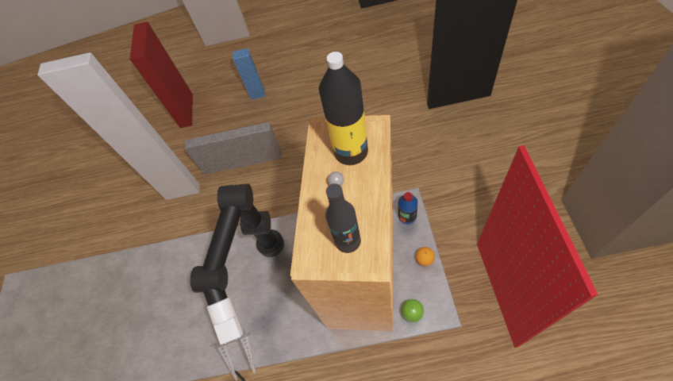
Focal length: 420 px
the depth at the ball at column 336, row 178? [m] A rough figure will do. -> The estimated depth of the ball at column 336, row 178 from the camera is 1.0 meters.
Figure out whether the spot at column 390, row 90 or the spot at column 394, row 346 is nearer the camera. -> For the spot at column 394, row 346 versus the spot at column 390, row 90, closer to the camera is the spot at column 394, row 346.
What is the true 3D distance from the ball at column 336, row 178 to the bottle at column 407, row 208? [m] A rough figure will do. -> Taking depth into account, the ball at column 336, row 178 and the bottle at column 407, row 208 are 0.5 meters apart.
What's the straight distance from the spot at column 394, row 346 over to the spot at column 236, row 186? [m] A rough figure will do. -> Measured point to point, the spot at column 394, row 346 and the spot at column 236, row 186 are 1.3 meters apart.
